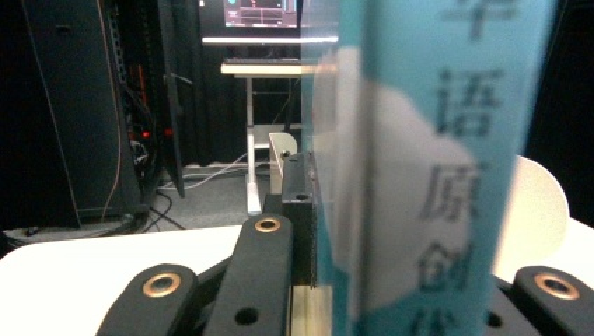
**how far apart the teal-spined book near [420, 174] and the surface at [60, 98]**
About 146.6 cm.

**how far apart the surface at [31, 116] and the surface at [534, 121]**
About 183.1 cm.

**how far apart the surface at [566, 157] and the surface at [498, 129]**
About 138.4 cm.

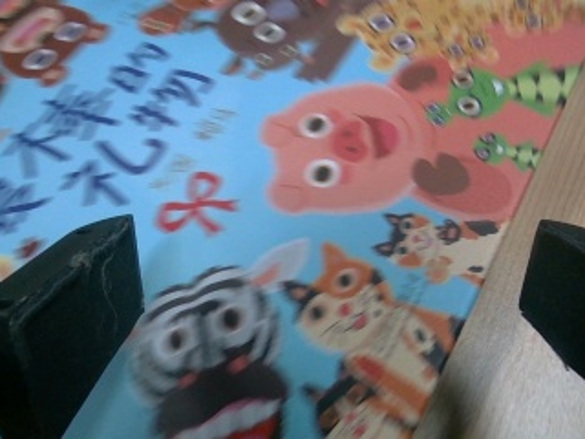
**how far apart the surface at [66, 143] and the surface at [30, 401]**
About 12.0 cm.

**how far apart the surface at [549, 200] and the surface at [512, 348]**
About 6.2 cm.

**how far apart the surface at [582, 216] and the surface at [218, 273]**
About 13.0 cm.

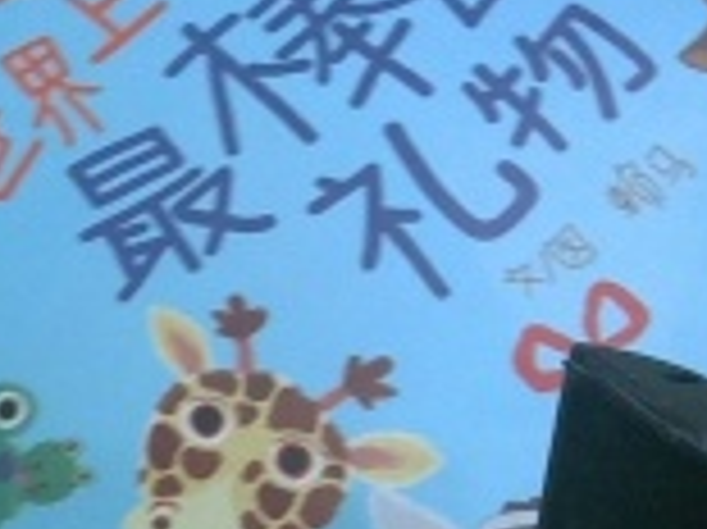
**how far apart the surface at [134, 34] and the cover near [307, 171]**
About 4.1 cm.

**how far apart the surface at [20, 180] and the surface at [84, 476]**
About 5.4 cm.

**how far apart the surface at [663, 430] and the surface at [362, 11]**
About 12.8 cm.

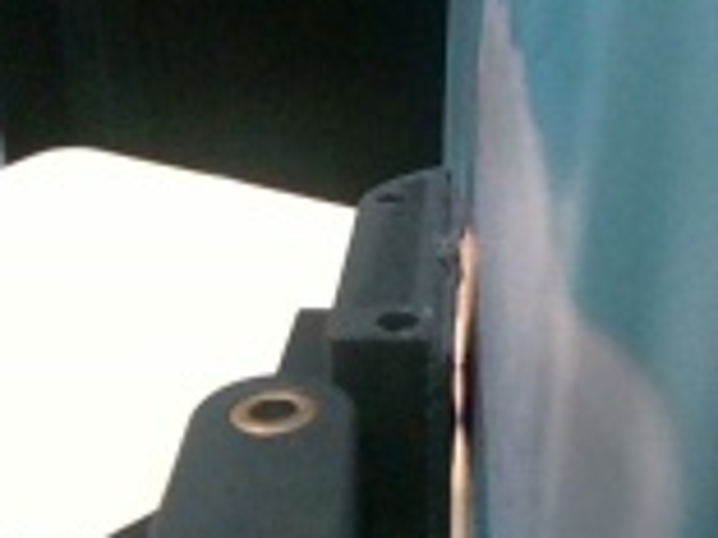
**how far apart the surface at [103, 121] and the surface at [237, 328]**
About 102.1 cm.

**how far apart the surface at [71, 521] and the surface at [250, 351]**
About 11.3 cm.

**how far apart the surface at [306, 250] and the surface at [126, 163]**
About 16.4 cm.

